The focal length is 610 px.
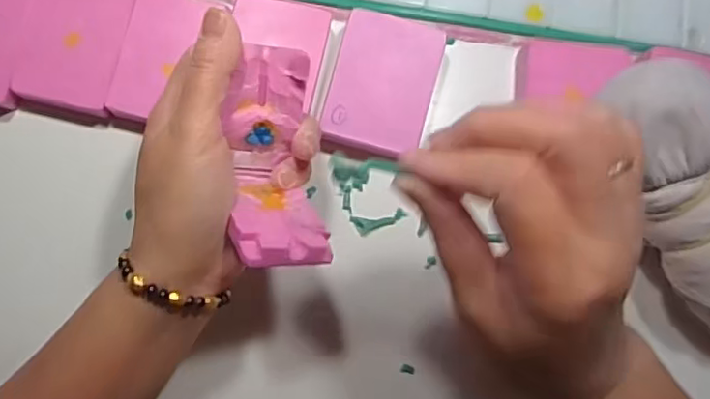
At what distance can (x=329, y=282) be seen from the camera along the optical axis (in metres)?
0.35

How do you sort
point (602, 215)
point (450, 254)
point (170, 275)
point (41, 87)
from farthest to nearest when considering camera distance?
point (41, 87)
point (170, 275)
point (450, 254)
point (602, 215)

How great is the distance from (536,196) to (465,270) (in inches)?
1.73

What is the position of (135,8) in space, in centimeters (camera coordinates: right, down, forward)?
(-13.1, -11.4, 34.1)

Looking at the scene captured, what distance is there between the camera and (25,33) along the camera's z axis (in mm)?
330

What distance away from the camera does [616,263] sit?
0.21 meters

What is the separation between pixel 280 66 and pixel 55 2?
0.531ft

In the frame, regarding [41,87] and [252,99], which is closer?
[252,99]

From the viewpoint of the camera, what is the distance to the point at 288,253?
261 mm

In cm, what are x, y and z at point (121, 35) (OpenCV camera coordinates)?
(-13.8, -9.7, 33.7)

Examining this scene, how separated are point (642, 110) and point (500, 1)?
0.12 m

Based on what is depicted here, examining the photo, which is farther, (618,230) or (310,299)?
(310,299)

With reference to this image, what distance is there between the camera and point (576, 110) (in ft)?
0.69

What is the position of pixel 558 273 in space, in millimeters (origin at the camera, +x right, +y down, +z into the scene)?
(65, 24, 209)

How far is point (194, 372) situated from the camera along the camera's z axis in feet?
1.13

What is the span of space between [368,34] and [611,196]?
7.11 inches

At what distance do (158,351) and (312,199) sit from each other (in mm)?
125

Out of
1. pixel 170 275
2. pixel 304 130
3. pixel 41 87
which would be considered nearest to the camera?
pixel 170 275

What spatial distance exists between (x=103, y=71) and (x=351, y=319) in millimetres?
202

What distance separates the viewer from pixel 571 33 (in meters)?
0.38

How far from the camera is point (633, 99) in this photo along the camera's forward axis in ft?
0.99

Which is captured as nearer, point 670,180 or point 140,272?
point 140,272

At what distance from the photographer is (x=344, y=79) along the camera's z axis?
34.9 cm
